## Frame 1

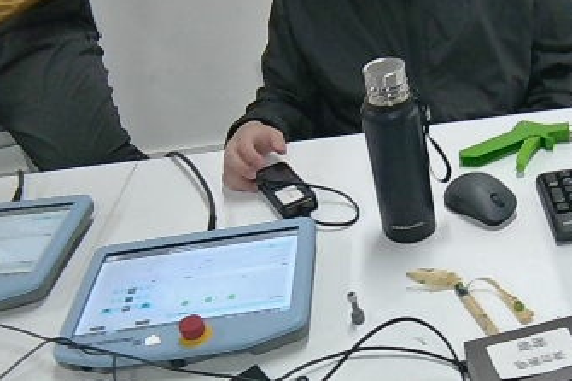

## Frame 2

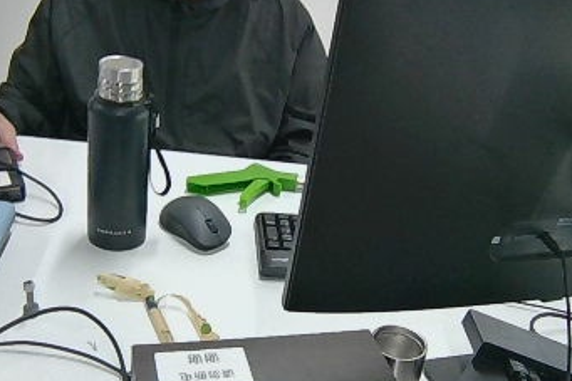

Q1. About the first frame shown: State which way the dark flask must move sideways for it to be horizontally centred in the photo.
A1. left

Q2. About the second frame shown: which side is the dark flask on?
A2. left

